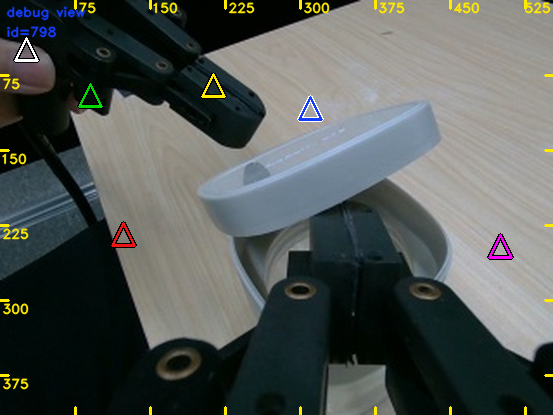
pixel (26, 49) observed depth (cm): 15.5
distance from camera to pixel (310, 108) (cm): 37.7
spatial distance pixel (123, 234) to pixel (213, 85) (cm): 17.4
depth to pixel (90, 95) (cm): 17.3
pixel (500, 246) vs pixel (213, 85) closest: pixel (213, 85)
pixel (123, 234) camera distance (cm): 30.0
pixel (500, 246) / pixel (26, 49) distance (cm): 27.7
